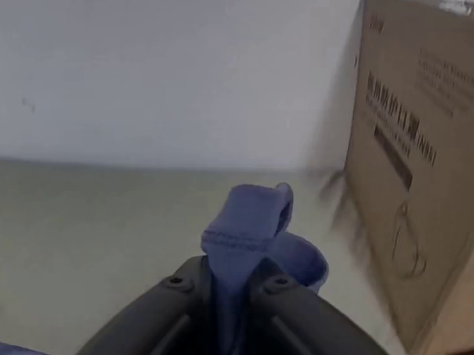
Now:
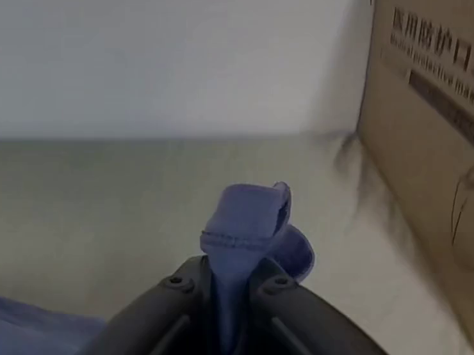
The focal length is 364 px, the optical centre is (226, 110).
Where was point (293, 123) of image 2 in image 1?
[292, 160]
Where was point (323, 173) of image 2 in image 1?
[310, 200]
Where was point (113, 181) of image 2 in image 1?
[148, 198]
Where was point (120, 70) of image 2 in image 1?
[156, 113]
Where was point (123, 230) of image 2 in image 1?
[154, 233]
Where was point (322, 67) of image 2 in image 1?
[315, 116]
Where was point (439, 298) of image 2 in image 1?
[380, 297]
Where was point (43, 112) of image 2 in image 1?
[94, 141]
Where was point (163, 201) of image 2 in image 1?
[184, 214]
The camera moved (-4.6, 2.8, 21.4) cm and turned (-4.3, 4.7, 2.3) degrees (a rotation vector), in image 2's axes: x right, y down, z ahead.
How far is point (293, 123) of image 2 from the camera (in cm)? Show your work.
Same point in image 1: (292, 160)
Lens distortion: small
Without the rotation = (292, 160) rotated by (4.3, -4.7, -2.3) degrees = (263, 130)
Shift in x = 263 − 293 = -30 px
Pixels from centre = 263 − 226 = 37 px
Depth = (focal length × move right − pixels from centre × move ahead) / shift = (364 × (-4.6) − 37 × 21.4) / (-30) = (-1674.4 − 791.8) / (-30) = -2466.2 / (-30) = 82.2 cm
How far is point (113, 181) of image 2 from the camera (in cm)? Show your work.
Same point in image 1: (148, 198)
Lens distortion: too large to triangulate
Depth ≈ 63.2 cm
